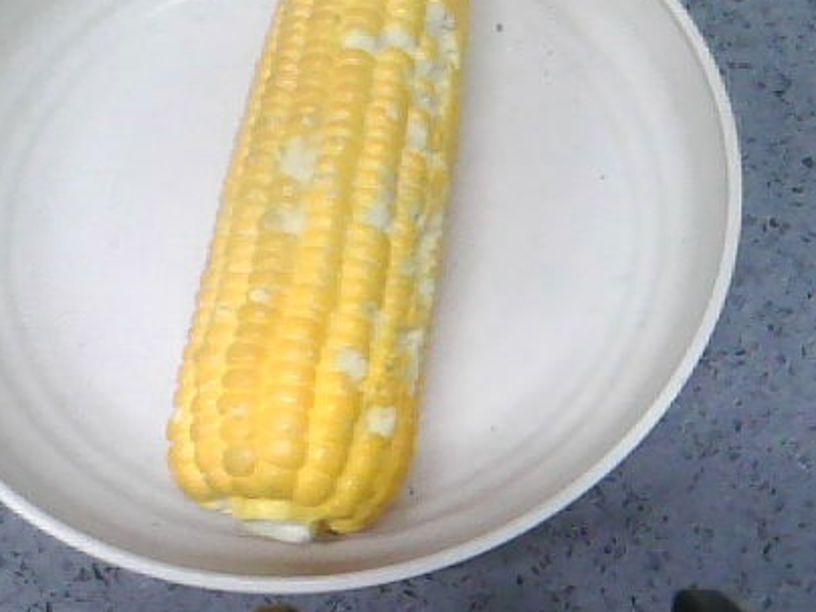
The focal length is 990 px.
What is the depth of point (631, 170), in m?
0.246
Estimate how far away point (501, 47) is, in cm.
26.0
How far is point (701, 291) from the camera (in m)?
0.216
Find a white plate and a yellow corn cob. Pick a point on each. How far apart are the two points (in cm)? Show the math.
White plate: at (55, 152), depth ≈ 24.7 cm
Yellow corn cob: at (293, 425), depth ≈ 17.9 cm
Difference across the image ≈ 9.7 cm
Depth difference = 24.7 - 17.9 = 6.8 cm
Total distance = sqrt(difference across the image^2 + depth difference^2) = sqrt(9.7^2 + 6.8^2) = 11.8 cm
